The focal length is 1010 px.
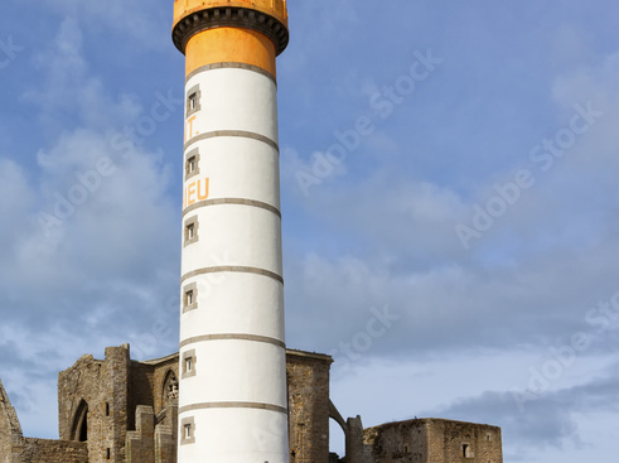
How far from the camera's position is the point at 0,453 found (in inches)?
1420

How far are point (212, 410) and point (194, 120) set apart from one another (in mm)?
10161

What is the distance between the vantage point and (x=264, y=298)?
33947mm

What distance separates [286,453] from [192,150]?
35.7 feet

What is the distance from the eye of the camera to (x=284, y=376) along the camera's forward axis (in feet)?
112

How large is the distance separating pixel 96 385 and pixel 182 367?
5.22 meters

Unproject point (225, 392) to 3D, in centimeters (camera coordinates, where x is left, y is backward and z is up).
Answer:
(276, -3274, -523)

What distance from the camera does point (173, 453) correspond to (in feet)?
114

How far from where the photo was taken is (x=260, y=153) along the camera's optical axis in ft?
115

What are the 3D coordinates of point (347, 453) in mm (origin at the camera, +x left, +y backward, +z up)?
(-1426, -39685, -8612)

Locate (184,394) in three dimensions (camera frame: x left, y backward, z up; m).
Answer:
(4.18, -33.66, -5.44)

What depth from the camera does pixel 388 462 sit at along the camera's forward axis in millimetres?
42934

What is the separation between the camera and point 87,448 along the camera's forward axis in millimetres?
36955

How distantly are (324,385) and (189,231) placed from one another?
25.6ft

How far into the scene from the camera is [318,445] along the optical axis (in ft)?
120

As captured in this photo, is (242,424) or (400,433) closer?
(242,424)

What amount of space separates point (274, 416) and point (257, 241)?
5.83 metres

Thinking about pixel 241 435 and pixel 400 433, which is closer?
pixel 241 435

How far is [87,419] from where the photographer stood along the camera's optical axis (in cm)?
3826

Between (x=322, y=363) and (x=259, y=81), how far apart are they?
419 inches
